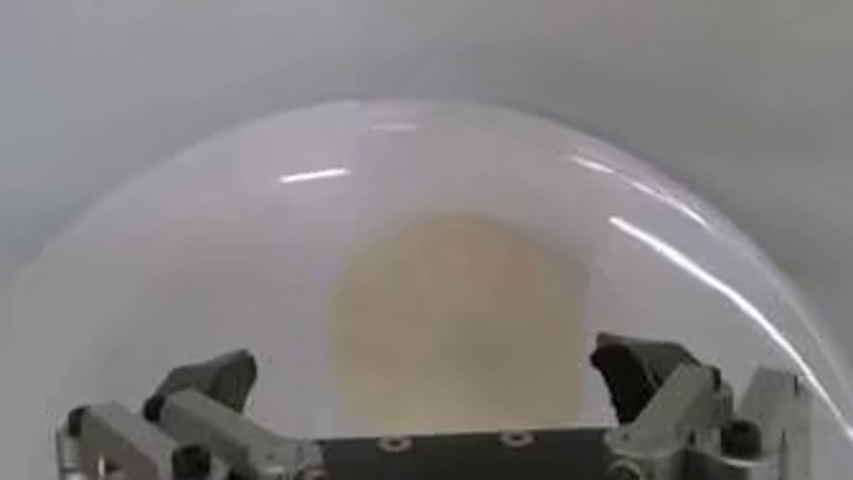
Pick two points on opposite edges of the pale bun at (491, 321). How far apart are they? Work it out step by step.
True span ≈ 8.5 cm
Opposite edges: (330, 329), (584, 317)
Span in the image = √((584 − 330)² + (329 − 317)²) = 254 px
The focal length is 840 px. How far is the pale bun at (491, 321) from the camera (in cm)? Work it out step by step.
Distance from the camera = focal length × true span ÷ span in the image = 840 × 8.5 ÷ 254 = 28.1 cm
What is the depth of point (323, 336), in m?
0.281
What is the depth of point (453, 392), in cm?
27.9
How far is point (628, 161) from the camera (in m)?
0.280
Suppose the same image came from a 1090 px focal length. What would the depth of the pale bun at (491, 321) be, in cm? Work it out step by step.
Distance from the camera = focal length × true span ÷ span in the image = 1090 × 8.5 ÷ 254 = 36.5 cm
